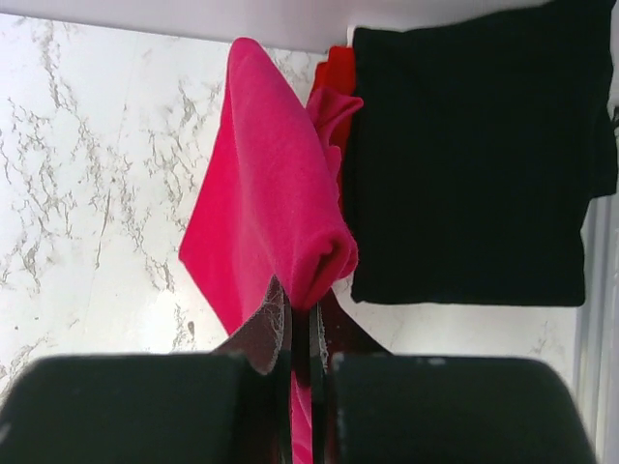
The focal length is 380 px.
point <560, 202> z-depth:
32 centimeters.
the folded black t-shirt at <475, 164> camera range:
32 centimeters.
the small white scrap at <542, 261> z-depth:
Can't see any small white scrap.
